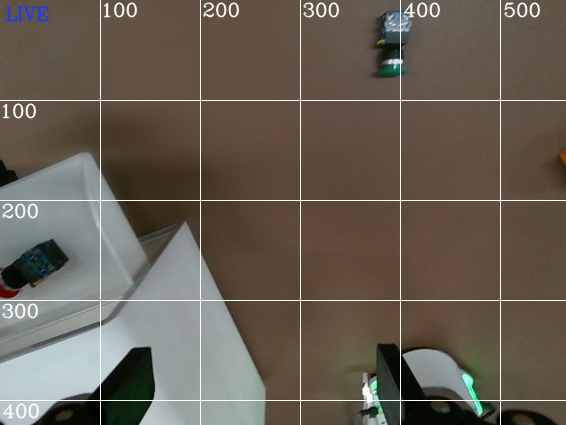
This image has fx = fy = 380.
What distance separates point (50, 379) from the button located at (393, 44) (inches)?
21.6

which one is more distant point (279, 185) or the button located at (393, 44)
point (279, 185)

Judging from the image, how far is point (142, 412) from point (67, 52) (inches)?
21.8

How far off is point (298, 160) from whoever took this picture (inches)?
22.7

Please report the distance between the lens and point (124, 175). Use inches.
23.2

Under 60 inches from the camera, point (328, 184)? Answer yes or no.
yes

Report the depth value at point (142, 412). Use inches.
5.4

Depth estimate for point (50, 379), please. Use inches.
14.0

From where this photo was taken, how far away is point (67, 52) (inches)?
21.0

